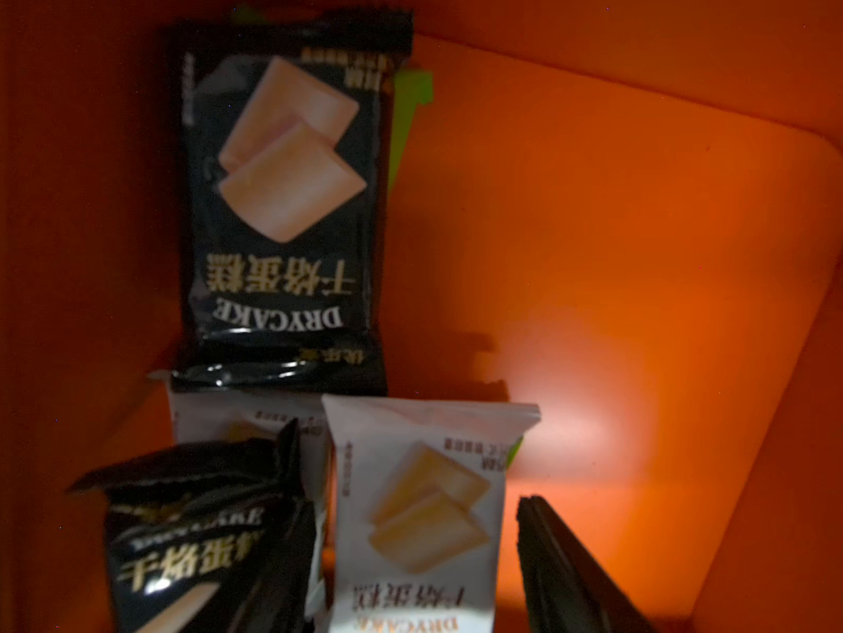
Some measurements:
Q1. Tell me how to nudge the arm so it's aiming right at the white packet at (421,453). No need to be exact.
A1. 0 centimetres right; 2 centimetres up

Q2. Figure out the distance from the fingertips to the black packet at (277,301). No need to be exact.
A2. approximately 6 centimetres

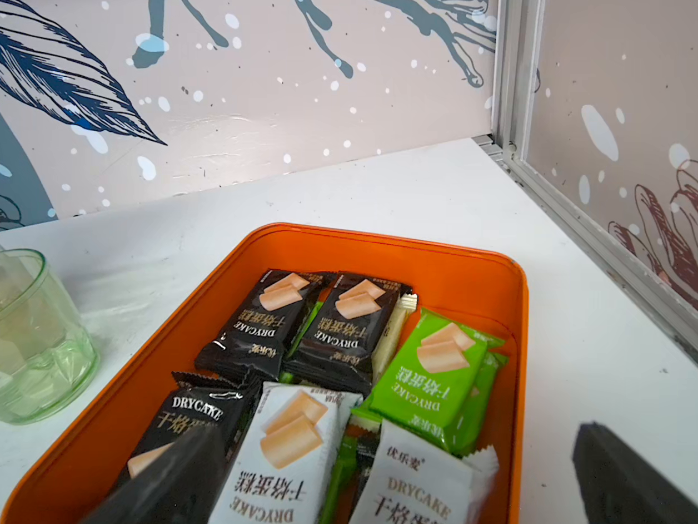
Q3. Tell me how to nudge the arm so it's aiming right at the white packet at (419,505). No need to be exact.
A3. 1 centimetre right; 7 centimetres down

Q4. Figure out the distance from the fingertips to the black cookie packet at (209,401). No need to be exact.
A4. approximately 14 centimetres

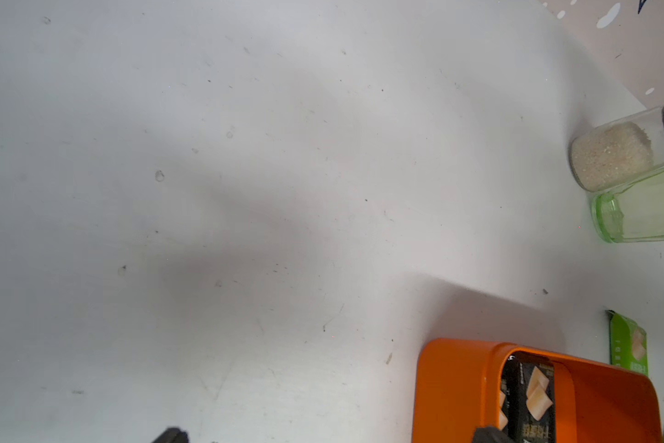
Q5. Figure out the distance from the fingertips to the green packet at (627,334). No need to be exact.
A5. approximately 38 centimetres

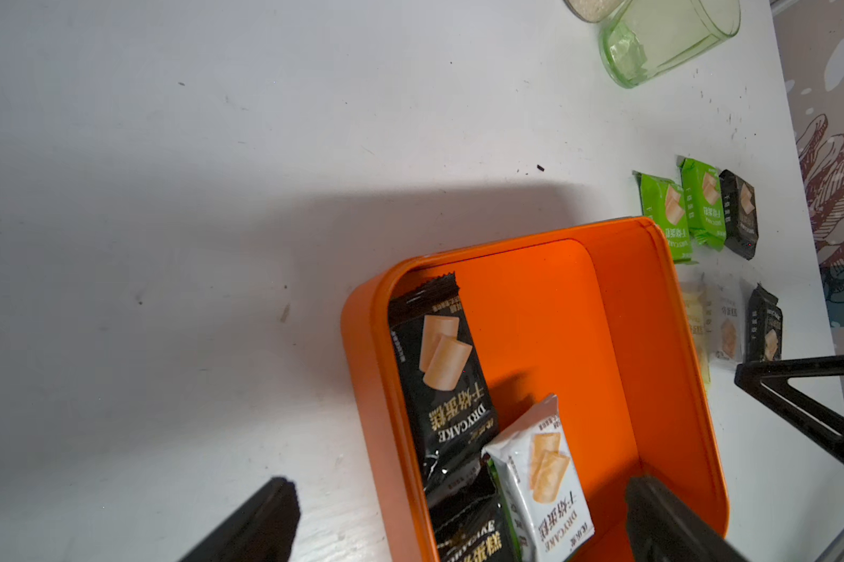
Q6. Figure out the distance from the fingertips to the black cookie packet at (762,311). No need to be exact.
A6. approximately 41 centimetres

